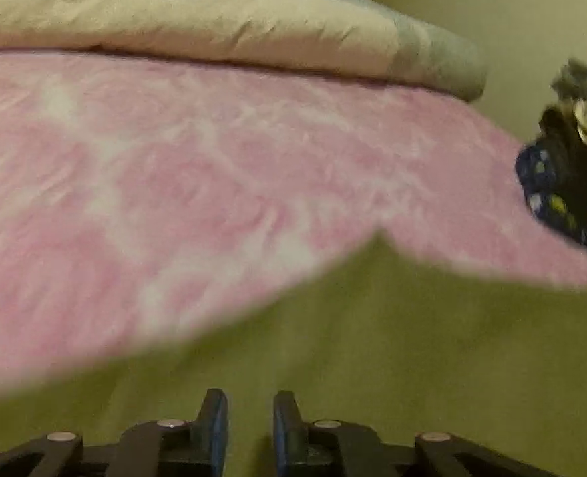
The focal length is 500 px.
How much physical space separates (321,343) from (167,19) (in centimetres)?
46.7

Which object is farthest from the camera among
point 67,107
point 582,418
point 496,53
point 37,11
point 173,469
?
point 496,53

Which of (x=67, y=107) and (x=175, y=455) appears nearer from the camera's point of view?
(x=175, y=455)

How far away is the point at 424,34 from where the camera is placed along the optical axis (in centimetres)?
83.7

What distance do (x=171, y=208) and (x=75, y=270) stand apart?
0.086m

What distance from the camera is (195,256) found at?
0.261 meters

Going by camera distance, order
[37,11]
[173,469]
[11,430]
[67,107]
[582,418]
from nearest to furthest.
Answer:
1. [173,469]
2. [11,430]
3. [582,418]
4. [67,107]
5. [37,11]

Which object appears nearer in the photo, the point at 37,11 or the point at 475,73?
the point at 37,11

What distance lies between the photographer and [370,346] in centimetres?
21.5

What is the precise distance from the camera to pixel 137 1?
50.8 cm

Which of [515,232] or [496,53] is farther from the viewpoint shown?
[496,53]

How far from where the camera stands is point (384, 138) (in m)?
0.574

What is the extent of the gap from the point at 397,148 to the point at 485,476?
0.507m

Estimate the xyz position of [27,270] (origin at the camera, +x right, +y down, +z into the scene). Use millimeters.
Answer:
(-123, 13, 208)

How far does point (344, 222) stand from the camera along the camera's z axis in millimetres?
352

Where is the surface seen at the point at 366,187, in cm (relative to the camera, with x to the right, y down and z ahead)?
(6.2, -4.4, 42.4)

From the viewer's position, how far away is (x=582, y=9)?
4.407ft

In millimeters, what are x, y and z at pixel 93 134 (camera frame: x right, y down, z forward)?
(-146, -79, 344)

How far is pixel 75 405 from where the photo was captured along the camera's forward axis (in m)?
0.150

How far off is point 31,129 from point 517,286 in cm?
35.8

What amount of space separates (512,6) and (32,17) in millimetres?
1651

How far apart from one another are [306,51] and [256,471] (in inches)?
24.64

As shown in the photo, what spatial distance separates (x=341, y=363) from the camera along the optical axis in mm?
202
